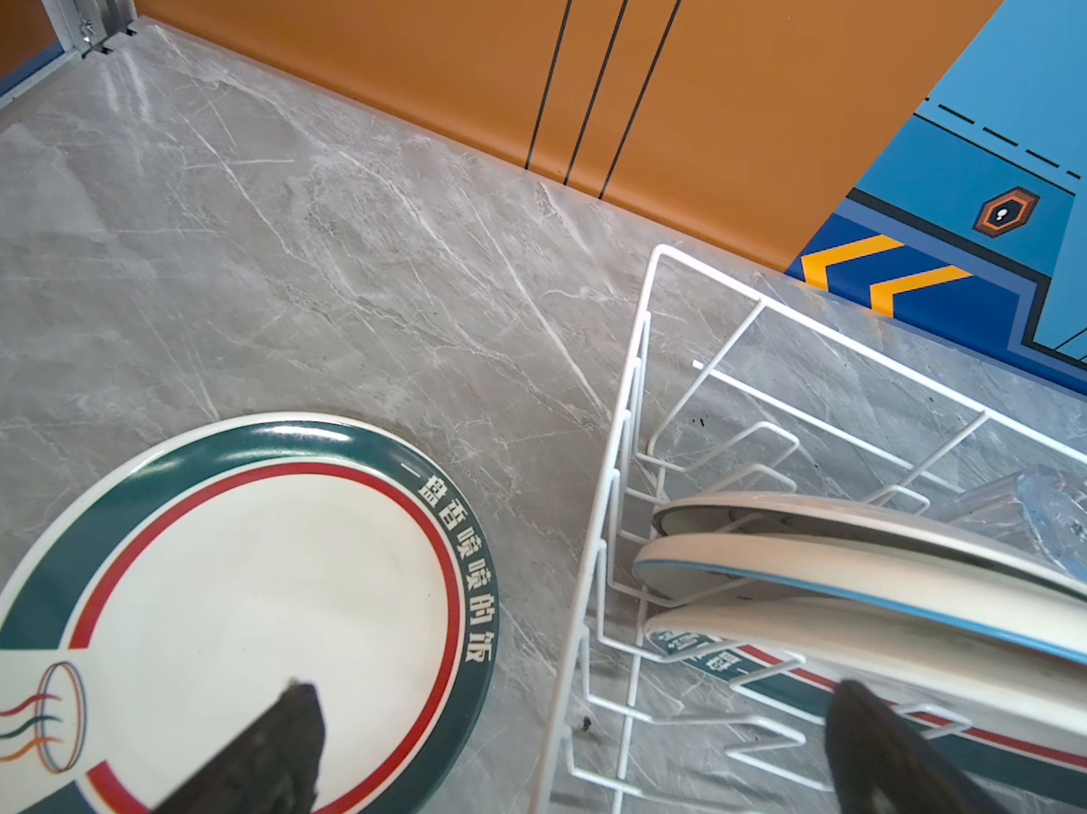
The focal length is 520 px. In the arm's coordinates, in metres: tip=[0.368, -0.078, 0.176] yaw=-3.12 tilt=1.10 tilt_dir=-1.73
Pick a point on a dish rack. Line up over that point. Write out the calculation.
Dish rack: pixel (652, 461)
Where the gripper would land: (452, 763)
Gap right in the picture ≈ 0.107 m
Gap up in the picture ≈ 0.154 m
Picture right, in the arm's axes = (cos(yaw), sin(yaw)) = (cos(-3.12), sin(-3.12)) = (-1.000, -0.022)
Picture up, in the arm's axes = (-sin(yaw), cos(yaw)) = (0.022, -1.000)
Move = gap right × picture right + gap up × picture up = 0.107 × (-1.000, -0.022) + 0.154 × (0.022, -1.000) = (-0.104, -0.156) m
Target = tip + move = (0.368, -0.078) + (-0.104, -0.156) = (0.264, -0.234) m
Distance to move = √((-0.104)² + (-0.156)²) = 0.187 m
Already lined up (within 0.02 m)? 0.187 ≥ 0.02, so no
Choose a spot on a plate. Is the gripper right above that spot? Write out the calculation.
Plate: pixel (275, 551)
Where the gripper would land: (452, 763)
Gap right in the picture ≈ -0.086 m
Gap up in the picture ≈ 0.076 m
Picture right, in the arm's axes = (cos(yaw), sin(yaw)) = (cos(-3.12), sin(-3.12)) = (-1.000, -0.022)
Picture up, in the arm's axes = (-sin(yaw), cos(yaw)) = (0.022, -1.000)
Move = gap right × picture right + gap up × picture up = -0.086 × (-1.000, -0.022) + 0.076 × (0.022, -1.000) = (0.088, -0.074) m
Target = tip + move = (0.368, -0.078) + (0.088, -0.074) = (0.456, -0.152) m
Distance to move = √(0.088² + (-0.074)²) = 0.115 m
Lined up (within 0.02 m)? 0.115 ≥ 0.02, so no
